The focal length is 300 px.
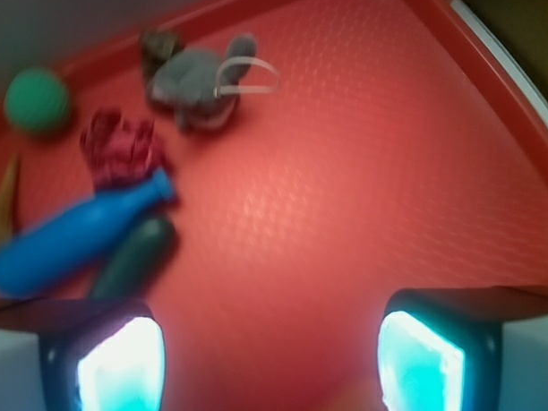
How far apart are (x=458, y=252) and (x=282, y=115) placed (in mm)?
141

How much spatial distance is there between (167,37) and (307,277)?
17.4 centimetres

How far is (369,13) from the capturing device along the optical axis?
22.6cm

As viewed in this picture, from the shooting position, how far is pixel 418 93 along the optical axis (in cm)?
20.8

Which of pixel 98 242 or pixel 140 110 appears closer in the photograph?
pixel 98 242

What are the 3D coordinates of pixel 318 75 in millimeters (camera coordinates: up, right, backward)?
(92, 31, -208)

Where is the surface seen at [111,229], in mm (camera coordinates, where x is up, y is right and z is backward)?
(-13, -87, -153)

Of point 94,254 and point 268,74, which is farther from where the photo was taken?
point 268,74

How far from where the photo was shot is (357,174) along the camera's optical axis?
0.190 m

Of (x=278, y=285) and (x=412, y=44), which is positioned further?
(x=412, y=44)

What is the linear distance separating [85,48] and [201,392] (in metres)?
0.232

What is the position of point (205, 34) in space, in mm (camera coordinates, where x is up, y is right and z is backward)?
(128, -51, -215)

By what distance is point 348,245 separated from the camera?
178 millimetres

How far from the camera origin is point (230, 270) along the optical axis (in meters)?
0.172

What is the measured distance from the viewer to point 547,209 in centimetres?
18.9

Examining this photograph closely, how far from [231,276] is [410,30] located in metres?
0.226

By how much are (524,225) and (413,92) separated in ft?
0.380

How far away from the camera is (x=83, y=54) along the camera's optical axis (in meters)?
0.190

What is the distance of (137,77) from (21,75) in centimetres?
7.2

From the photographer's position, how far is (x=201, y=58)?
0.169m

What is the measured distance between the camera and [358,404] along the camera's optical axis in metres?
0.154
